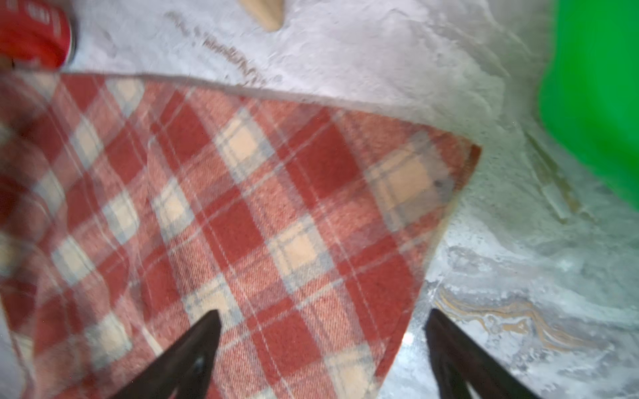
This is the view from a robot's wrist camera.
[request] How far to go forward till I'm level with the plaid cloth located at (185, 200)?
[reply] It's 12.5 centimetres.
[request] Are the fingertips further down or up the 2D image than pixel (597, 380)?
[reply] The fingertips are further up in the 2D image.
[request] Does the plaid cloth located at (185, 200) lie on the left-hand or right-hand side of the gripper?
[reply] Looks like left.
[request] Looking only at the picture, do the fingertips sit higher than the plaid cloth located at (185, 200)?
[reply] No.
